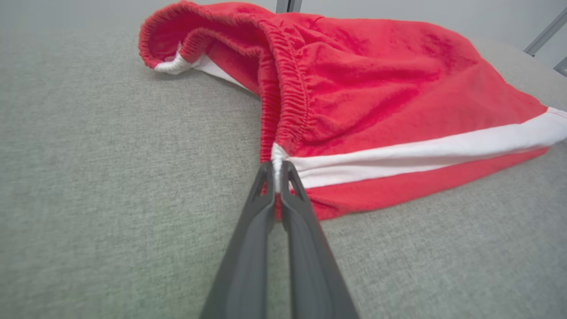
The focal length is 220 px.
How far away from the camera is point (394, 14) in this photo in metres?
0.609

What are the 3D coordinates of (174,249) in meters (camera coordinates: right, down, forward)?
(-0.047, 0.041, 0.093)

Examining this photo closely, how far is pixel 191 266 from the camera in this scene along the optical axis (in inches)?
3.58

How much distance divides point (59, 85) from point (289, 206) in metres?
0.186

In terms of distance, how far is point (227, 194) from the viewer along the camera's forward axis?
0.112 meters

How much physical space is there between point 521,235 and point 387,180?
0.089m

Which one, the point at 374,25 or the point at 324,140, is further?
the point at 374,25

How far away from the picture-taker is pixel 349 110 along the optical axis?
0.132 meters

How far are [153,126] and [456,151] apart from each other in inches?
7.61

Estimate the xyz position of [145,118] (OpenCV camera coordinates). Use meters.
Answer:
(-0.086, -0.022, 0.135)

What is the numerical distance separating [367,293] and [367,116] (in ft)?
0.314

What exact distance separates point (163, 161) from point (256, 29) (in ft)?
0.314

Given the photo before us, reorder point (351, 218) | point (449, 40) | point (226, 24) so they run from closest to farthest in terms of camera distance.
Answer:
1. point (351, 218)
2. point (226, 24)
3. point (449, 40)

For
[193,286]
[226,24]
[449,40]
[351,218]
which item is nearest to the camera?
[193,286]

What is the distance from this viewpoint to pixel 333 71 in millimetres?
138

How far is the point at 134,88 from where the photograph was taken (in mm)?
151

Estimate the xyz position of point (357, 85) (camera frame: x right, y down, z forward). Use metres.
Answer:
(0.050, -0.046, 0.146)

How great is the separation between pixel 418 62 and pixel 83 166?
228 mm

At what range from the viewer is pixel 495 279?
4.21 inches

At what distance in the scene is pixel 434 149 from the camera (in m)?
0.137

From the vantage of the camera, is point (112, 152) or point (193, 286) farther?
point (112, 152)

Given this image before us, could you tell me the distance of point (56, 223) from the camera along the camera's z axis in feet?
0.302

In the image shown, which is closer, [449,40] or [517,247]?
[517,247]
